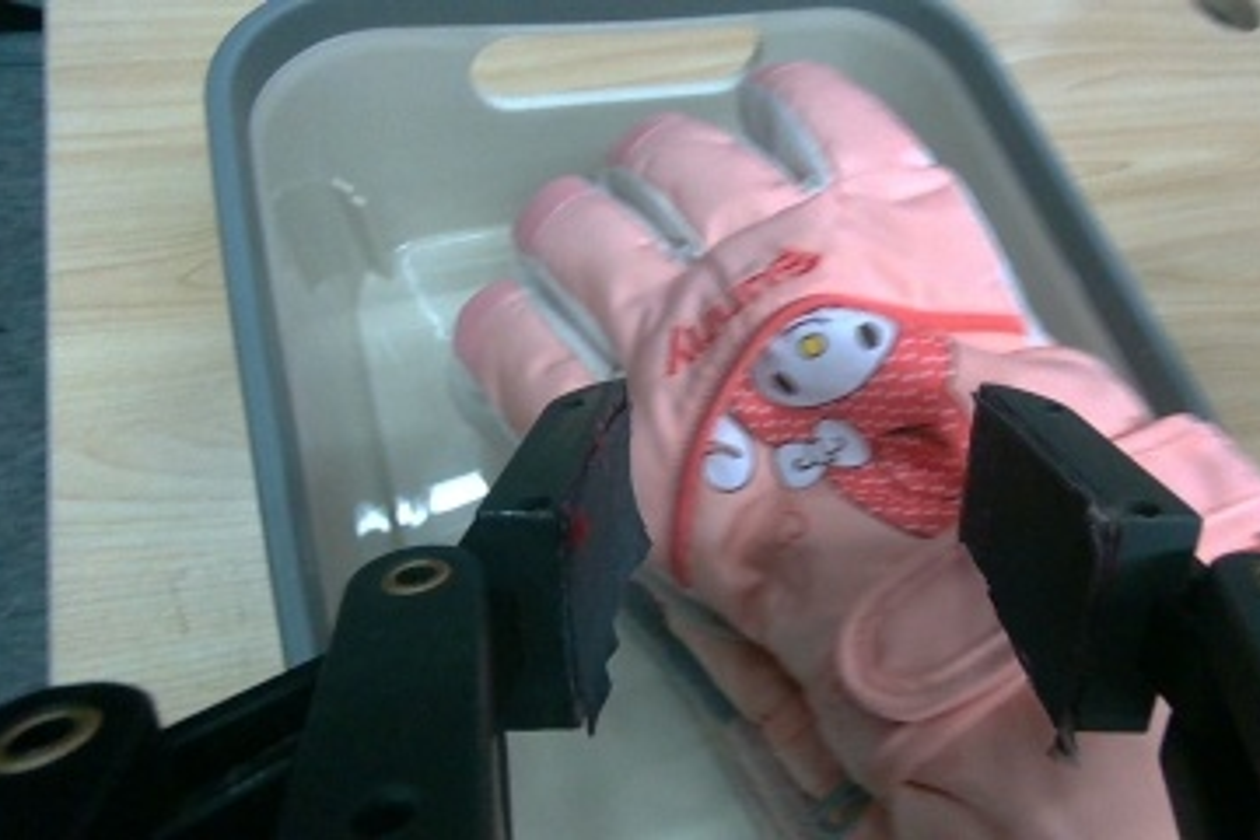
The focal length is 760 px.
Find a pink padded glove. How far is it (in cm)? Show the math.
Location: (771, 271)
Edge pixels: (707, 666), (1035, 326)
Apparent span = √((1035 − 707)² + (666 − 326)²) = 472 px
Real span ≈ 8.4 cm
Depth = focal length × real span ÷ apparent span = 760 × 8.4 ÷ 472 = 13.5 cm
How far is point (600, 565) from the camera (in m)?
0.085
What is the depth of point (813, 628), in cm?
10.9
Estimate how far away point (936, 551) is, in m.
0.108
